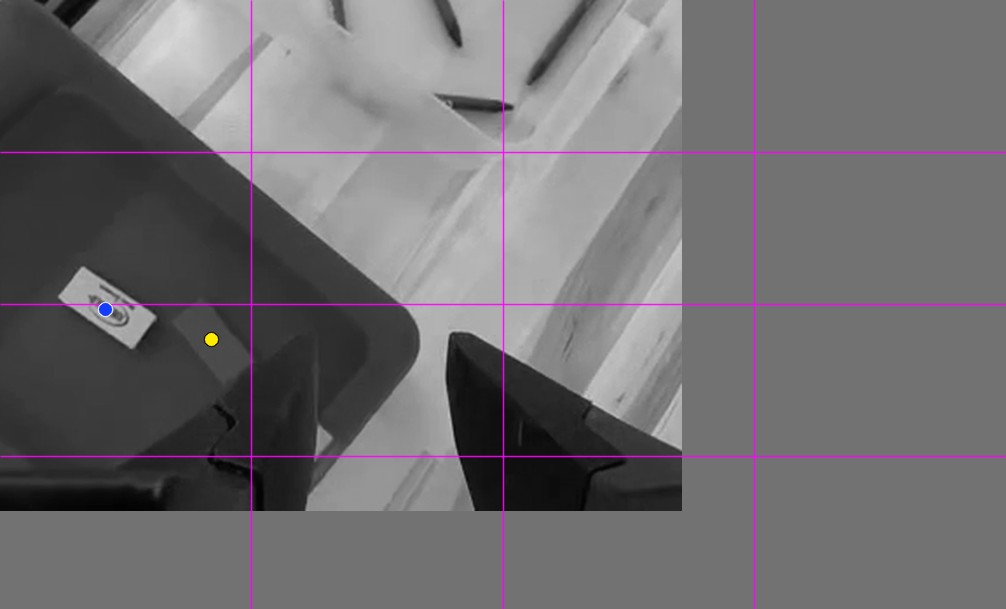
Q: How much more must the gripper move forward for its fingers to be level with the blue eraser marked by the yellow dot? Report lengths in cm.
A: 17.1 cm
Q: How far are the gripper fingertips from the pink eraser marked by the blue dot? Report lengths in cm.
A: 22.7 cm
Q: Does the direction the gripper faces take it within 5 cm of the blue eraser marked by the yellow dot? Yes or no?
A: no
